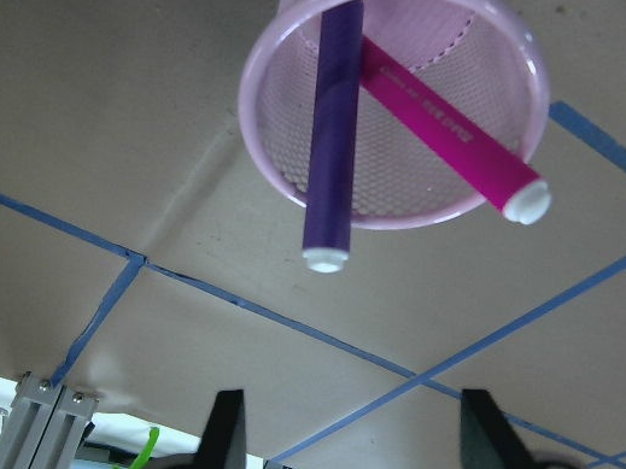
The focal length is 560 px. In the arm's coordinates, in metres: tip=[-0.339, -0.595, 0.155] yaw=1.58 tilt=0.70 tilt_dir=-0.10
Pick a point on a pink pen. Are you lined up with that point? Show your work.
Pink pen: at (516, 191)
Going straight down, the gripper lands at: (367, 96)
Gap right in the picture ~ 0.040 m
Gap up in the picture ~ 0.047 m, ignoring height (the point only appears below the landing spot because of the viewpoint)
Picture right, in the arm's axes = (cos(yaw), sin(yaw)) = (cos(1.58), sin(1.58)) = (-0.009, 1.000)
Picture up, in the arm's axes = (-sin(yaw), cos(yaw)) = (-1.000, -0.009)
Move = gap right * picture right + gap up * picture up = 0.040 * (-0.009, 1.000) + 0.047 * (-1.000, -0.009) = (-0.047, 0.040) m
Target = tip + move = (-0.339, -0.595) + (-0.047, 0.040) = (-0.386, -0.555) m
Length of the move = sqrt((-0.047)**2 + 0.040**2) = 0.062 m
Lined up (within 0.02 m)? 0.062 >= 0.02, so no
